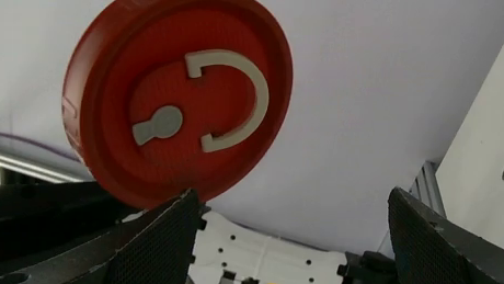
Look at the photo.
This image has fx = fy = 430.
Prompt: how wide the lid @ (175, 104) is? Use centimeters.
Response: about 10.6 centimeters

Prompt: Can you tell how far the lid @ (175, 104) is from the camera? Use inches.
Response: about 7.8 inches

